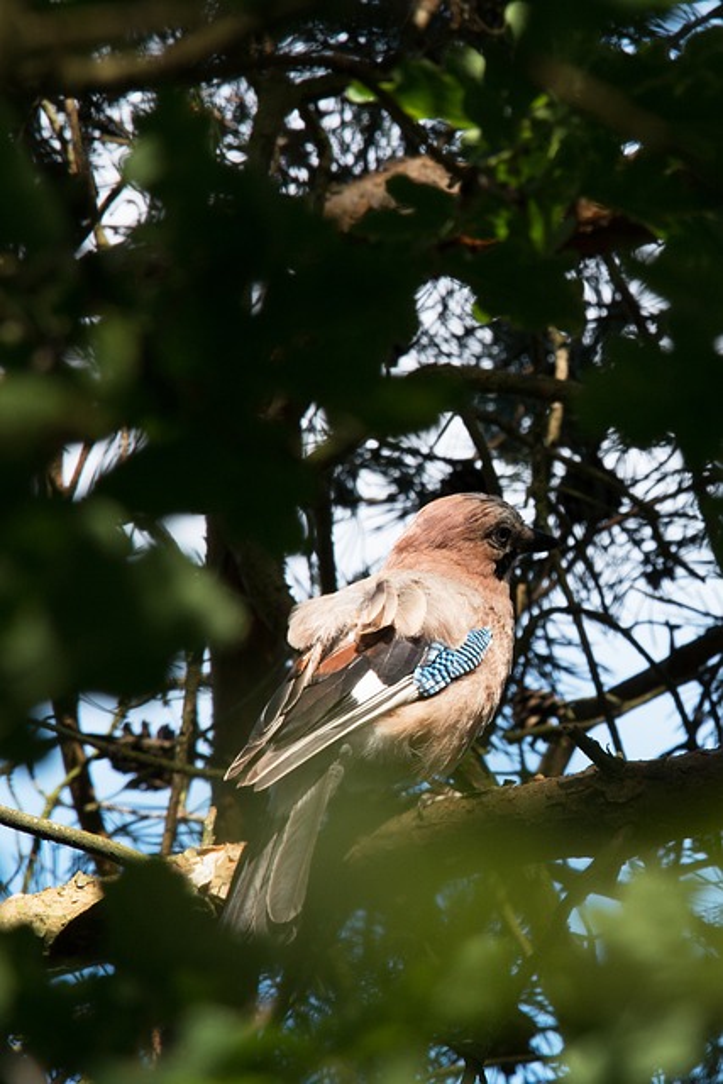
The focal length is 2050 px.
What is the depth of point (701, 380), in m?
0.692
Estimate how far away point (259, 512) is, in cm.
67.3
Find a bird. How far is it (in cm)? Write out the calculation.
Location: (380, 690)
Endpoints: (224, 920), (505, 503)
Size in pixels = √((505 − 224)² + (920 − 503)²) = 503 px
True size ≈ 31.0 cm
Distance from the camera = focal length × true size / size in pixels = 2050 × 31.0 / 503 = 126.3 cm
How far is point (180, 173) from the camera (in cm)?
68.0
